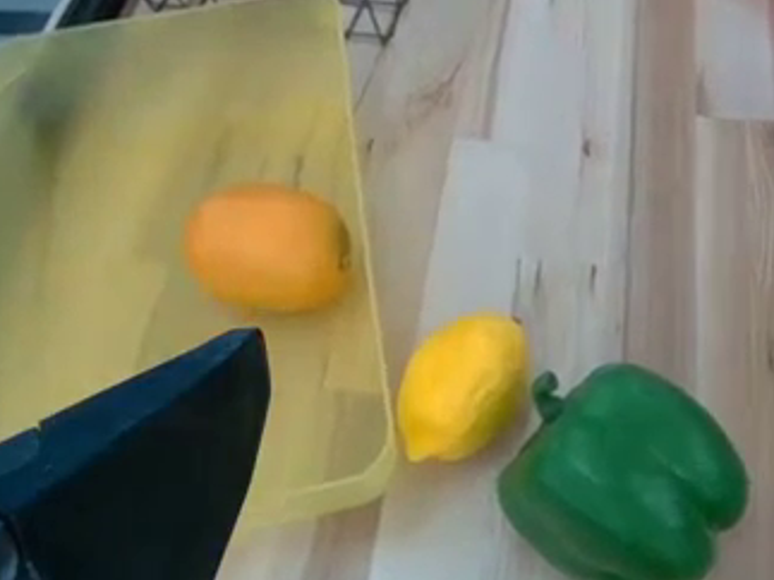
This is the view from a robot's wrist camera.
(1) open gripper how much for the green pepper? No need to be exact. Answer in a sentence.
Solution: A grasp on the green pepper requires a jaw opening of about 7 cm.
(2) How far into the scene is the yellow lemon at (468, 367), counting from the camera? No need to be exact. Answer in a sentence.
Solution: The distance between the lens and the yellow lemon at (468, 367) is 31 cm.
